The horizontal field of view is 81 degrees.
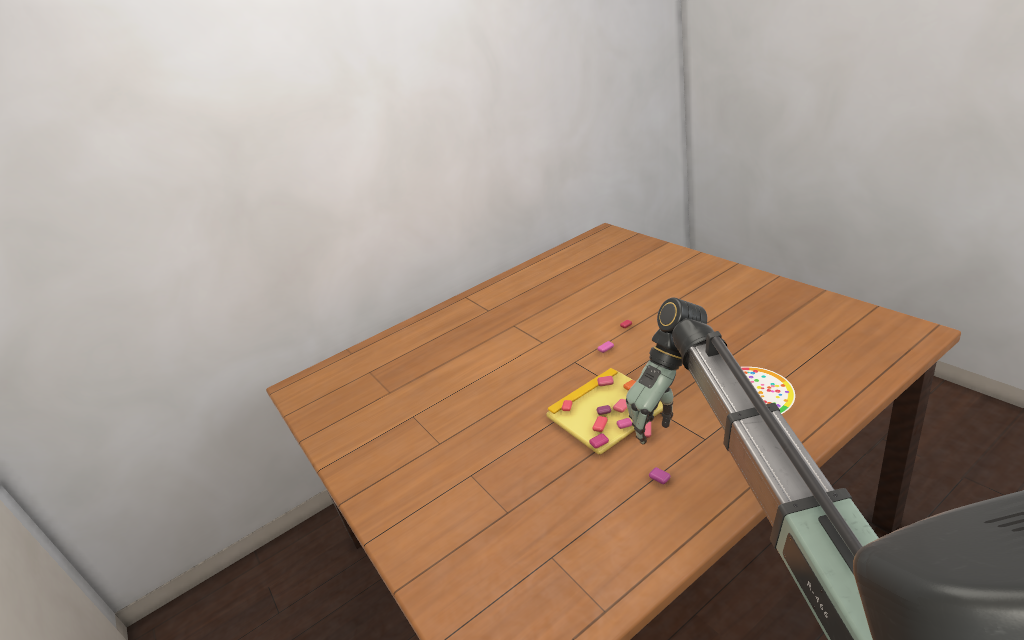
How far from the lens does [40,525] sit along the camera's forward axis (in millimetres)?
1815

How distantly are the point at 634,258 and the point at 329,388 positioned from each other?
1.129m

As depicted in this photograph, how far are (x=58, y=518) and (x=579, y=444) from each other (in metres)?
1.640

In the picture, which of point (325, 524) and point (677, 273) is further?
point (325, 524)

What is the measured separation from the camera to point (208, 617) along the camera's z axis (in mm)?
2048

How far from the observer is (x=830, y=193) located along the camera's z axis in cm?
239.9

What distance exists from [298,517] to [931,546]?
2.382 metres

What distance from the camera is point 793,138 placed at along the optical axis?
2.425 metres

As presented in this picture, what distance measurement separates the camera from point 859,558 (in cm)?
29.3

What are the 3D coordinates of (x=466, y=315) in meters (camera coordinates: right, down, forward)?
(-0.153, -0.015, 2.019)

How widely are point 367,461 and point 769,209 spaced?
208.7 centimetres

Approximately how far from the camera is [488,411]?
1566 millimetres

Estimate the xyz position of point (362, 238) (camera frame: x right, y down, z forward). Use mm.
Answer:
(-524, -286, 2100)

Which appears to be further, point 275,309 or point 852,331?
point 275,309

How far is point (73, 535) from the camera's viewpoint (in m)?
1.879

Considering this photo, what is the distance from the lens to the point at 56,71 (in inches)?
58.72

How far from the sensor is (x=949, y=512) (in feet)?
1.034

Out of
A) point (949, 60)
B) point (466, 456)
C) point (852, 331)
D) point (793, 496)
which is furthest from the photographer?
point (949, 60)

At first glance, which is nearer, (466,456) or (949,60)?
(466,456)

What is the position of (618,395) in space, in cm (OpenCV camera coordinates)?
(26.7, 18.9, 149.9)

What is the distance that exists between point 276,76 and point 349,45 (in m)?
0.250

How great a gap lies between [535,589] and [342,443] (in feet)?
2.274

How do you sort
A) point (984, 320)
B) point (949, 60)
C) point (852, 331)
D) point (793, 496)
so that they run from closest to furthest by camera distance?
1. point (793, 496)
2. point (852, 331)
3. point (949, 60)
4. point (984, 320)
